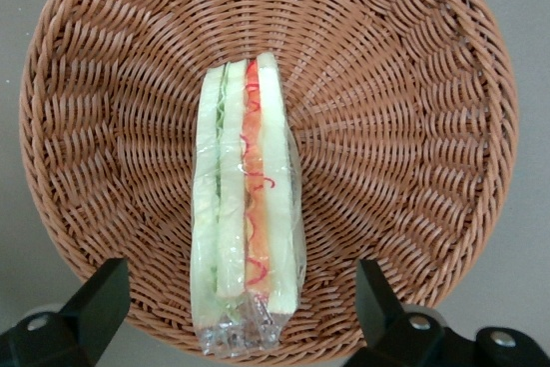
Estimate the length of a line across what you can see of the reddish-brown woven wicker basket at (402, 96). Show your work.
True span ~ 29.0 cm
Edge pixels: (19, 131), (517, 131)
Span in the image = 517 - 19 = 498 px
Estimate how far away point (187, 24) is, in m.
0.256
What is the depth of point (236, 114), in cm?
21.6
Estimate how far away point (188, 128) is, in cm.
26.4
